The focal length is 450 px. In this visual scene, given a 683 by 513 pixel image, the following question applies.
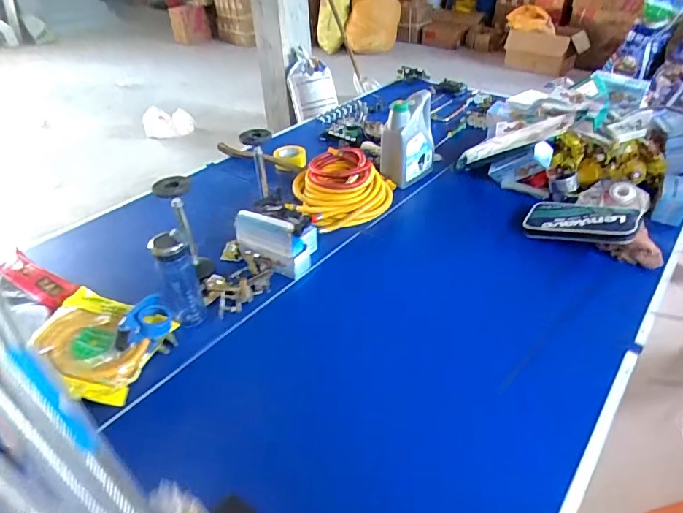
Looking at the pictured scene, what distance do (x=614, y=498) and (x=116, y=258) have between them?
1897 millimetres

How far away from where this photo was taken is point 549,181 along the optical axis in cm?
156.6

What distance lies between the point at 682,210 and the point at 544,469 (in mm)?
946

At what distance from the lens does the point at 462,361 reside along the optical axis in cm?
141.4

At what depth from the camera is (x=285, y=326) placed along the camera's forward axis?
123.8 cm

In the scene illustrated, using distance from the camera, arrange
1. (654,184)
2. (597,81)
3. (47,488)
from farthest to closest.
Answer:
(597,81) → (654,184) → (47,488)

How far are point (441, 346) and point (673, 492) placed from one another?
92.6 centimetres

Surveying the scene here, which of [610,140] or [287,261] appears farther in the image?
[610,140]

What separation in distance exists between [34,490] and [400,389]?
3.753ft

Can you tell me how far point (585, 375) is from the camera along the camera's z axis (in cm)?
126.5

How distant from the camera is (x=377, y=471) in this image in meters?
1.314

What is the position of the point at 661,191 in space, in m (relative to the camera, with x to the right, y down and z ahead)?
(1.123, -0.227, 1.586)

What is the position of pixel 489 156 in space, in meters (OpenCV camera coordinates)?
(0.550, -0.372, 1.675)

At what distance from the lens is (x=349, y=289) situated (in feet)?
4.471

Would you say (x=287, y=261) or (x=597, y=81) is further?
(x=597, y=81)

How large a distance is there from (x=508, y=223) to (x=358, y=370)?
0.677 m

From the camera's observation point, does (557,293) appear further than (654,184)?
No

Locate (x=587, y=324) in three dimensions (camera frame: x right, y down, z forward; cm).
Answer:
(70.1, 19.3, 129.0)

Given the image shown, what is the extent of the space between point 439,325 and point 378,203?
1.481ft

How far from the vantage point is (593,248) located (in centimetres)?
131.6

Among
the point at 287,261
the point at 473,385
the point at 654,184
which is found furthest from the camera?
the point at 654,184

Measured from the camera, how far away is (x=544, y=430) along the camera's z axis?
1313mm

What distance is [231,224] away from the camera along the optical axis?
51.58 inches
